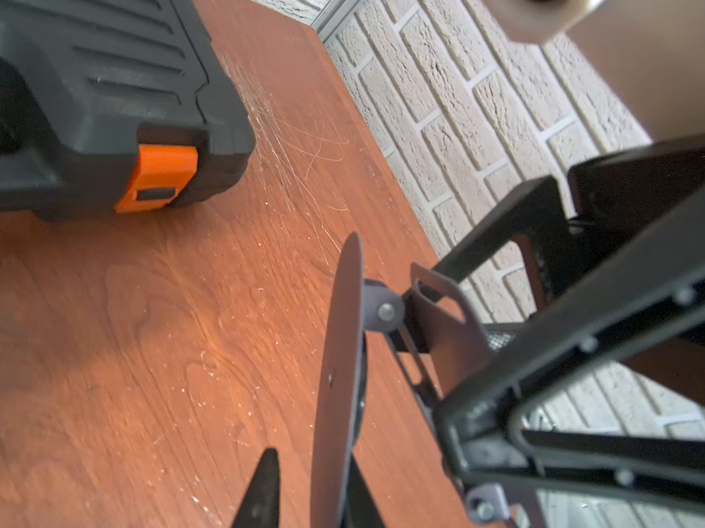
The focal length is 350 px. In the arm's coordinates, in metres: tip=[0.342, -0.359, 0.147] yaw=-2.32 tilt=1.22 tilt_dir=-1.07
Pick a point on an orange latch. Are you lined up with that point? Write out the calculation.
Orange latch: pixel (167, 163)
Going straight down, the gripper lands at: (137, 492)
Gap right in the picture ≈ -0.045 m (measured in the arm's xy plane; from this camera angle, the point appears right of the landing spot)
Gap up in the picture ≈ 0.137 m
Picture right, in the arm's axes = (cos(yaw), sin(yaw)) = (cos(-2.32), sin(-2.32)) = (-0.681, -0.732)
Picture up, in the arm's axes = (-sin(yaw), cos(yaw)) = (0.732, -0.681)
Move = gap right × picture right + gap up × picture up = -0.045 × (-0.681, -0.732) + 0.137 × (0.732, -0.681) = (0.131, -0.060) m
Target = tip + move = (0.342, -0.359) + (0.131, -0.060) = (0.473, -0.419) m
Length of the move = √(0.131² + (-0.060)²) = 0.144 m
Lined up (within 0.02 m)? 0.144 ≥ 0.02, so no
